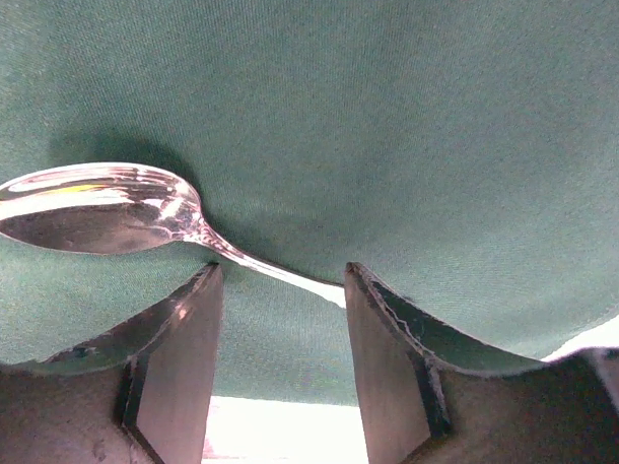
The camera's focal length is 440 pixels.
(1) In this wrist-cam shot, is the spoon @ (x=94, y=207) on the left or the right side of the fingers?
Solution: left
